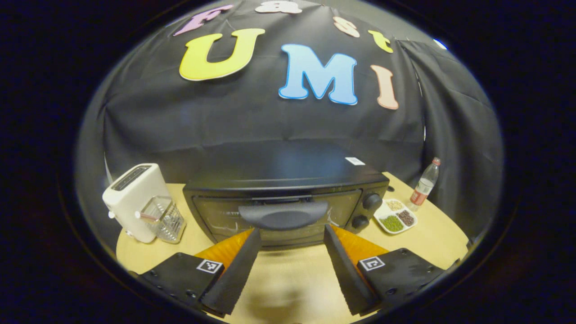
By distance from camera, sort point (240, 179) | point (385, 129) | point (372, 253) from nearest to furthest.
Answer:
point (372, 253) → point (240, 179) → point (385, 129)

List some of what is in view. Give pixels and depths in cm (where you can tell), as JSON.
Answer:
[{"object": "black electric oven", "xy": [288, 198], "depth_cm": 19.8}, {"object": "white divided plate", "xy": [397, 217], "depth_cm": 34.2}, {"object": "clear ribbed container", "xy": [164, 219]}, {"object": "white toaster", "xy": [135, 200]}, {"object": "plastic bottle", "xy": [425, 185]}]

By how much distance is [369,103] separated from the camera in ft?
1.824

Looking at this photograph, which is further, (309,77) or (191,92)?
(309,77)

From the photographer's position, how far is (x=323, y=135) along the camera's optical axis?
22.36 inches

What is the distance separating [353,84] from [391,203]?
58.7cm

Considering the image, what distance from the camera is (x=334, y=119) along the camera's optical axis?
55.2cm

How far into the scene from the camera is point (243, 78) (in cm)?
40.9

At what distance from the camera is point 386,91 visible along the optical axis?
0.552 metres

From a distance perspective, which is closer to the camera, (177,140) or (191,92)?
(191,92)

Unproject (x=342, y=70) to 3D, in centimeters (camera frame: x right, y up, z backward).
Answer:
(24.2, 47.5, -47.6)

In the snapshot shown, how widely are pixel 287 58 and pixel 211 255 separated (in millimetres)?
642

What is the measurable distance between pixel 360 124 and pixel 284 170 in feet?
1.729

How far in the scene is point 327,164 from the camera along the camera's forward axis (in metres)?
0.279

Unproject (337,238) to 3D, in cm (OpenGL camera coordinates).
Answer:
(4.5, -7.7, -11.1)

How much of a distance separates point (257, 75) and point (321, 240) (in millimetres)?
606

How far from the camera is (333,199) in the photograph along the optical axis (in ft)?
0.704

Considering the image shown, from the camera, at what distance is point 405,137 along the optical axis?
666 mm
